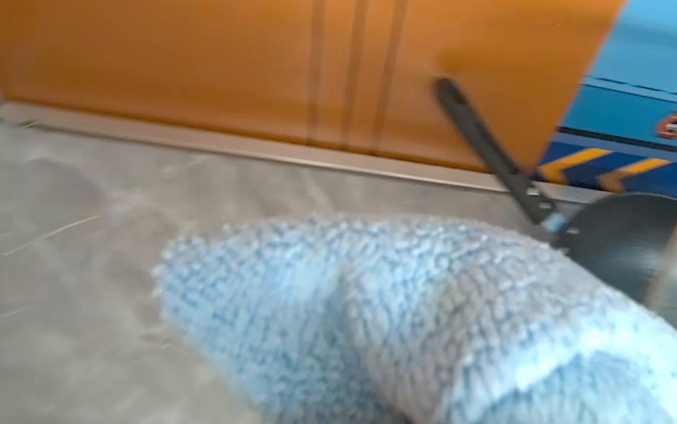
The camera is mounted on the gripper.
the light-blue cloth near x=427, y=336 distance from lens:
0.080 meters
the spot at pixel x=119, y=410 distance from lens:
0.458 meters
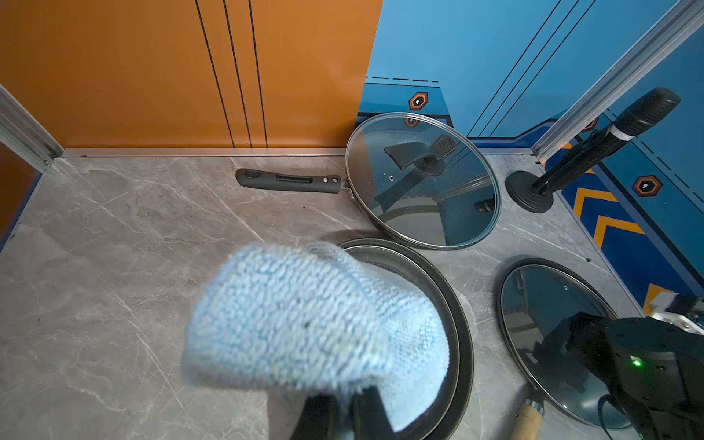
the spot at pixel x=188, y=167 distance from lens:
0.495 meters
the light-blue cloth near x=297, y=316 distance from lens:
0.071 meters
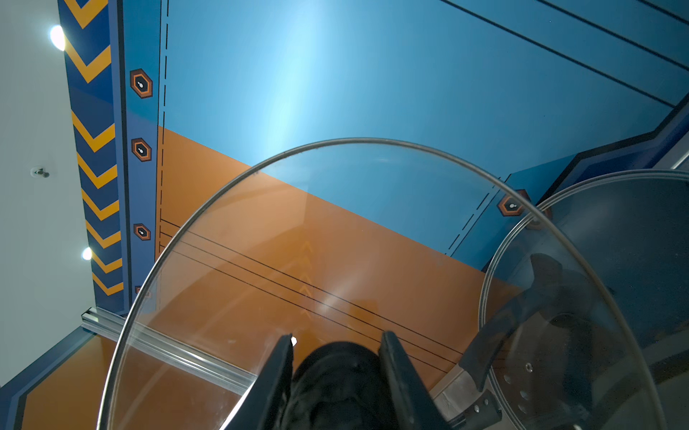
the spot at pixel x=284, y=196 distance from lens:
0.473 meters
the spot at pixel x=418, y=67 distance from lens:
0.355 meters
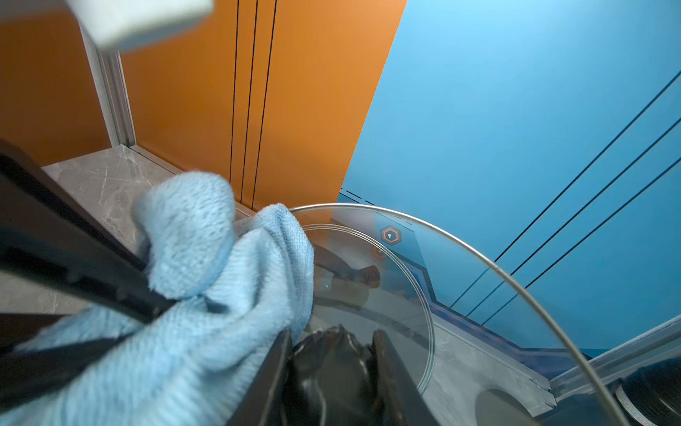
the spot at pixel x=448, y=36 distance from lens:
0.330 meters
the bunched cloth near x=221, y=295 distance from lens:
0.092 meters
